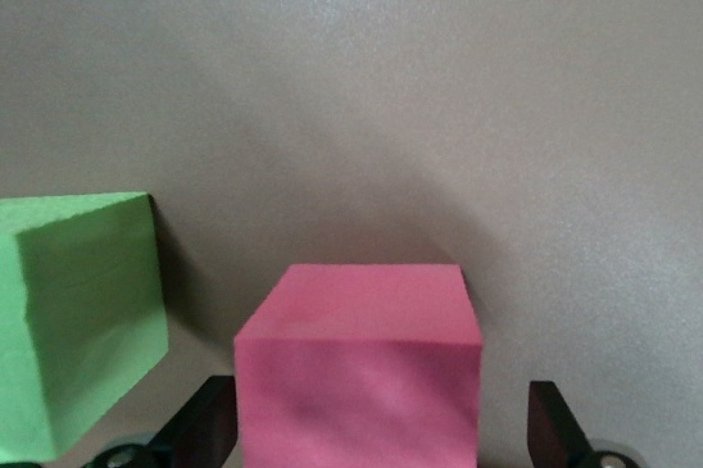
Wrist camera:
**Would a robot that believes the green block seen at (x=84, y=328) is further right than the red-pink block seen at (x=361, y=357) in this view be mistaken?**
yes

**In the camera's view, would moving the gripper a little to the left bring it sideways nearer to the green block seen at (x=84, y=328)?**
yes

